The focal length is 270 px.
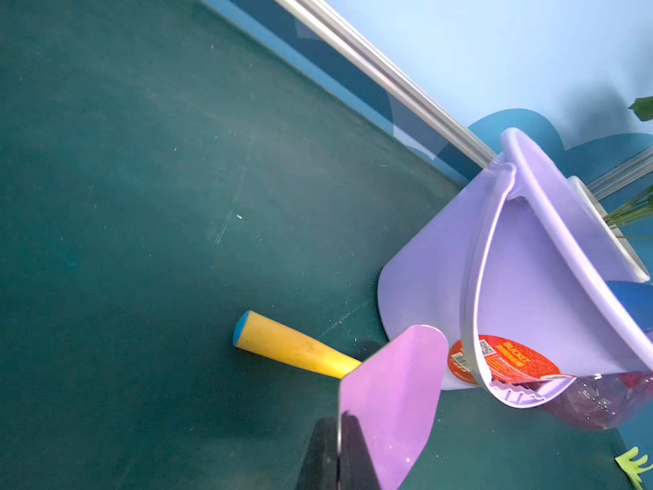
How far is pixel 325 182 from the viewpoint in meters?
0.34

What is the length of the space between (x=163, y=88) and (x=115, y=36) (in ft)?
0.18

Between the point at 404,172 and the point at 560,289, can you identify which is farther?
the point at 404,172

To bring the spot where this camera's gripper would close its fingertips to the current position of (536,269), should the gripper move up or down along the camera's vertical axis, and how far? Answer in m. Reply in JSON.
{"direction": "up", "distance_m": 0.044}

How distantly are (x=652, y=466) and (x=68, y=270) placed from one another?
2.720ft

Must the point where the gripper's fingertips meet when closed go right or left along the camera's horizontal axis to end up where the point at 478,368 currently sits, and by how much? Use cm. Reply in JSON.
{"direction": "right", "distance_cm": 9.9}

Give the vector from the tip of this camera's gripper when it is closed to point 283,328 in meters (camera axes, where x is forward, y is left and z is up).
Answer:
(0.101, 0.035, 0.001)

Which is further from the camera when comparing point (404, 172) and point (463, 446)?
point (404, 172)

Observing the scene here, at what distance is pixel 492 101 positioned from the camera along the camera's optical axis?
515 millimetres

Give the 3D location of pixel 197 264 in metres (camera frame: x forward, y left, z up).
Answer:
(0.206, 0.094, -0.015)

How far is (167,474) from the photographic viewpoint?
0.465ft

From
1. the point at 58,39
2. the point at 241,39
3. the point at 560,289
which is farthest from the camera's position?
the point at 241,39

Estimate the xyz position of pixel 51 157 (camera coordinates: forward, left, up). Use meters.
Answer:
(0.193, 0.178, 0.053)

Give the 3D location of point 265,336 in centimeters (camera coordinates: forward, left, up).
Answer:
(18.2, 4.0, -5.8)

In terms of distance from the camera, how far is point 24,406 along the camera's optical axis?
0.13 metres

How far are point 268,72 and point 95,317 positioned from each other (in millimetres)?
339

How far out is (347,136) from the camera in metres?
0.42

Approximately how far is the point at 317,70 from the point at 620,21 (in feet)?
1.51

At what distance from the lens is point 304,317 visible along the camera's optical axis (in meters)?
0.23

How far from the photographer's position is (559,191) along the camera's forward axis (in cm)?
26.4

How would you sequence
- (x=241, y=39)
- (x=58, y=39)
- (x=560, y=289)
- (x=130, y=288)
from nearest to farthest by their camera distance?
(x=560, y=289)
(x=130, y=288)
(x=58, y=39)
(x=241, y=39)

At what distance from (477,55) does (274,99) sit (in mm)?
353

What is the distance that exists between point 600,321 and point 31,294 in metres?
0.30

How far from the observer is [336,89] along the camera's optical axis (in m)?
0.48

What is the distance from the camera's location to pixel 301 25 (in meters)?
0.42

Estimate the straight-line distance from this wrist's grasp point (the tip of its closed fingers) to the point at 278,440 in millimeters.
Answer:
113
